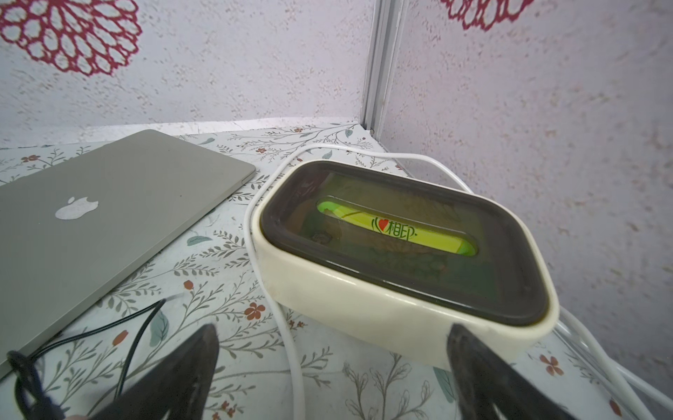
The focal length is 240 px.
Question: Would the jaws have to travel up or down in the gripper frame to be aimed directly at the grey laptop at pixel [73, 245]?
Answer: down

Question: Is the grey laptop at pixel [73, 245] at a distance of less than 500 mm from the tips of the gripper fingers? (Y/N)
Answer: Y

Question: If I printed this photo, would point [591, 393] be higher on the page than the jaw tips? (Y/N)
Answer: N

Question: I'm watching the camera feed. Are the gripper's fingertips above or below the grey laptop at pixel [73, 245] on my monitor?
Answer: below

